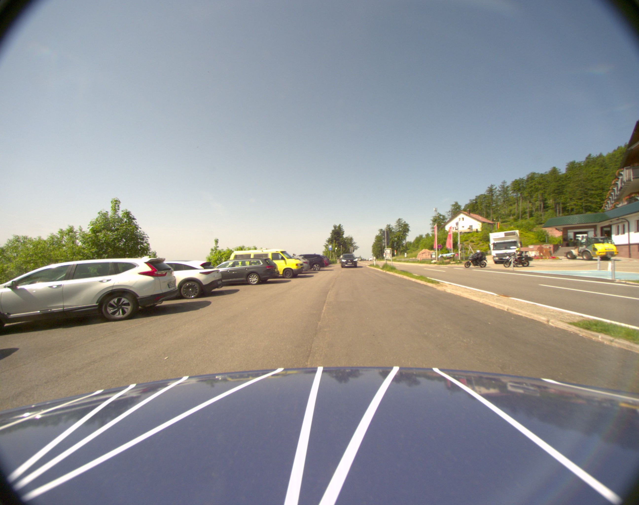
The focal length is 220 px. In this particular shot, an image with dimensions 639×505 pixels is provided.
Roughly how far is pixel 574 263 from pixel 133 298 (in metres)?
34.0

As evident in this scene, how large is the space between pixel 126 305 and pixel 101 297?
1.91 ft

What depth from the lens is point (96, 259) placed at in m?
11.3

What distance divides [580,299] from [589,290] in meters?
2.93

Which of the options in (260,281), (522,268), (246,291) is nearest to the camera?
(246,291)

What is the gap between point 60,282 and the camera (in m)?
6.66

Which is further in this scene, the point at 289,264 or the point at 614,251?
the point at 614,251

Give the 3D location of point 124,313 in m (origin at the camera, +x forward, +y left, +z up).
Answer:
(5.78, 5.05, -1.51)

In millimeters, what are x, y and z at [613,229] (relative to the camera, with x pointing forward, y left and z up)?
(26805, -34960, 3068)

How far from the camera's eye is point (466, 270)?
2046 cm

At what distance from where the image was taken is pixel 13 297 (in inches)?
205

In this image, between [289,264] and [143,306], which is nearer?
[143,306]

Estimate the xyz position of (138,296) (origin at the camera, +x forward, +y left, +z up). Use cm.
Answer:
(588, 478, -108)

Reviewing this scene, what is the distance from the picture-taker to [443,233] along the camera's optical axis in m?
55.5

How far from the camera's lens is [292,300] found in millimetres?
8140

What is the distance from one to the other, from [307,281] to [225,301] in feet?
18.8

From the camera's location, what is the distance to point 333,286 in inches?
449

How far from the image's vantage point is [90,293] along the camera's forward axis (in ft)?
18.4

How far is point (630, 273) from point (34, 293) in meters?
28.4

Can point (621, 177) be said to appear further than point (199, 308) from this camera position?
Yes

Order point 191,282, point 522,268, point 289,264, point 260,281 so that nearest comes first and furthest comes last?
point 191,282
point 260,281
point 289,264
point 522,268

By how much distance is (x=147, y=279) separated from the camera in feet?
19.9

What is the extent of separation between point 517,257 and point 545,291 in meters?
15.5
